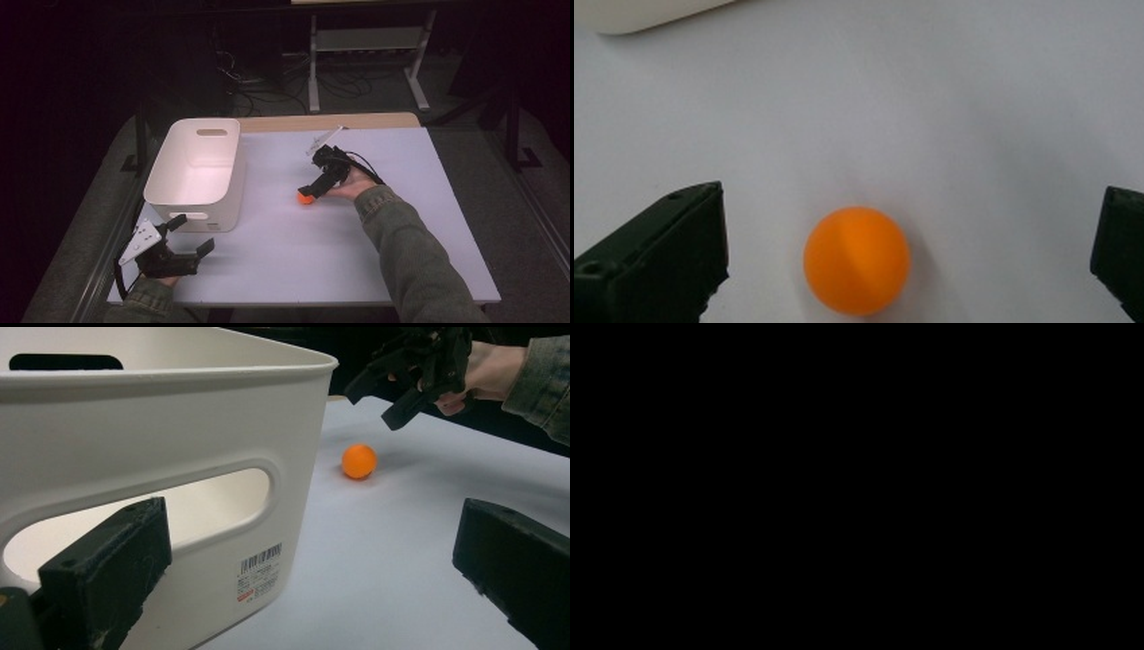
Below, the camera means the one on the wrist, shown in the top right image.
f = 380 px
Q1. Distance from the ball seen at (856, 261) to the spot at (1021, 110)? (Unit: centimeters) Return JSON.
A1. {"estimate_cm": 12.1}

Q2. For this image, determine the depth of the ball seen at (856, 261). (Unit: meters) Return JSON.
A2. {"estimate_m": 0.127}

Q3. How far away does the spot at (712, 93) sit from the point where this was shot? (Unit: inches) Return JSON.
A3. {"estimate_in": 8.1}

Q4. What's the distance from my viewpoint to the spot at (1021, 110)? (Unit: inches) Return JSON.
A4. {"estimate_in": 7.5}

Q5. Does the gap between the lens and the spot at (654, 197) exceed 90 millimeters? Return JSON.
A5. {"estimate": true}

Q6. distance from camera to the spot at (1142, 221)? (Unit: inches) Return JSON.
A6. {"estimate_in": 2.9}

